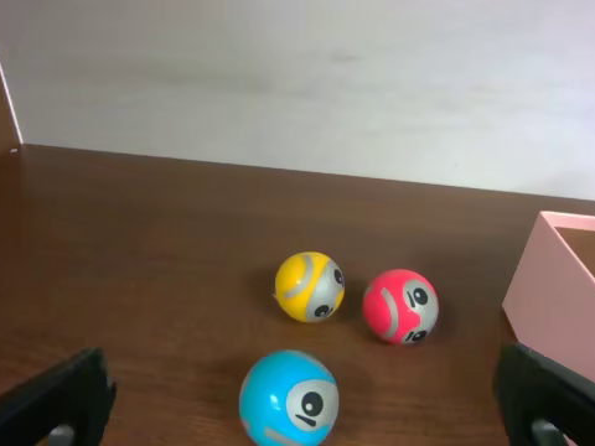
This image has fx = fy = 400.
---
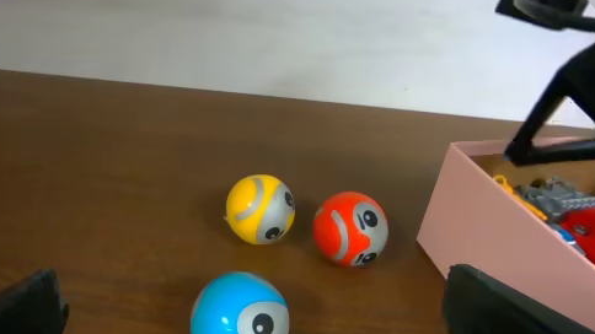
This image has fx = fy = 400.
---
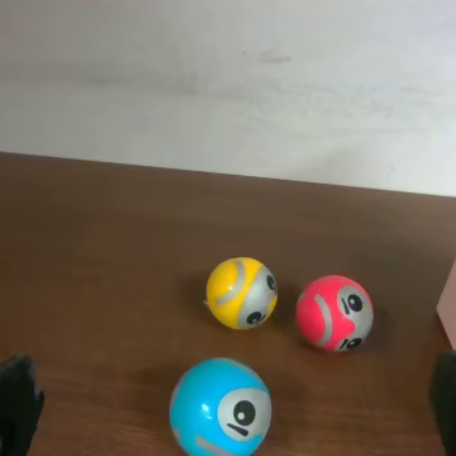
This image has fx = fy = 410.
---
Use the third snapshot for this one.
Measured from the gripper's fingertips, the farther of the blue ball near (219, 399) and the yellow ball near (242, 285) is the yellow ball.
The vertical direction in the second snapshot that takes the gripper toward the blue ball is down.
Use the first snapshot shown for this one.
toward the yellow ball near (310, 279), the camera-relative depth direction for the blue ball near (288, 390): farther
